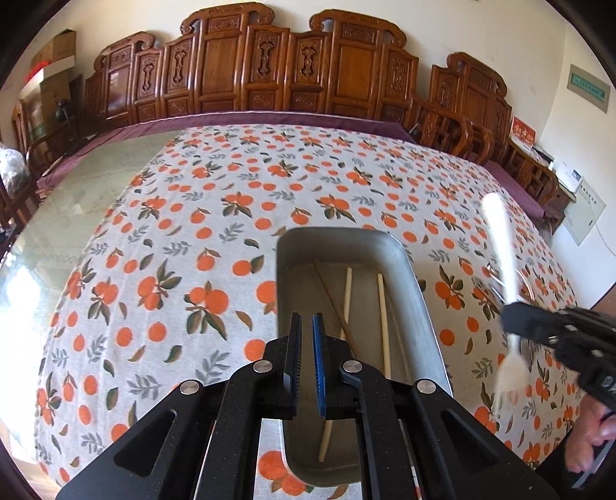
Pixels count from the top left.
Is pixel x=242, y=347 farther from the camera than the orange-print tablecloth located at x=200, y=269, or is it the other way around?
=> The farther one is the orange-print tablecloth located at x=200, y=269.
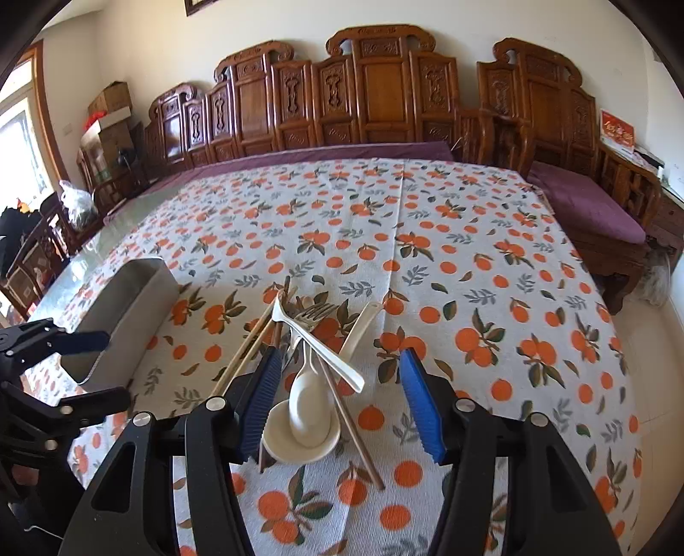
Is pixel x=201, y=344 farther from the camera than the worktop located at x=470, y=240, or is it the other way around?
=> The farther one is the worktop located at x=470, y=240.
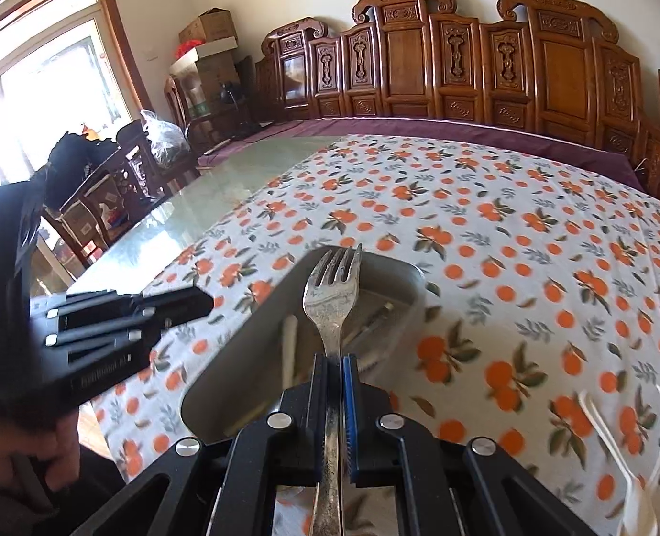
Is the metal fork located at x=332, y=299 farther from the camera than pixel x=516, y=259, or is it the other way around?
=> The farther one is pixel x=516, y=259.
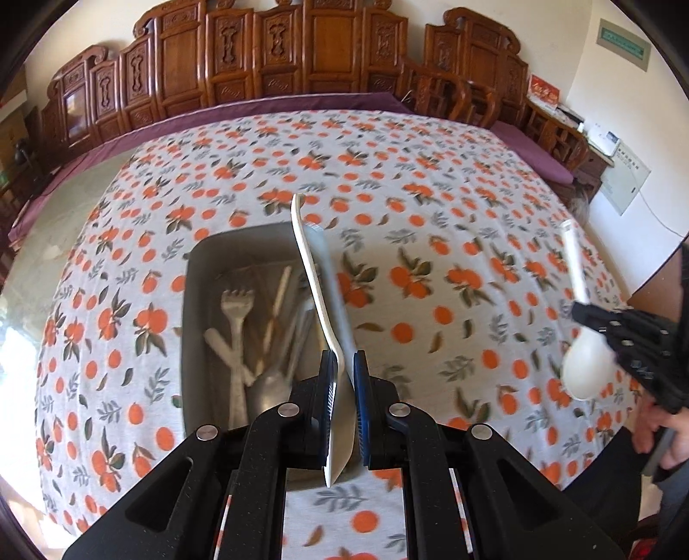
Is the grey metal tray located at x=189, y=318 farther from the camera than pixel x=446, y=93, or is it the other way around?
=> The farther one is pixel x=446, y=93.
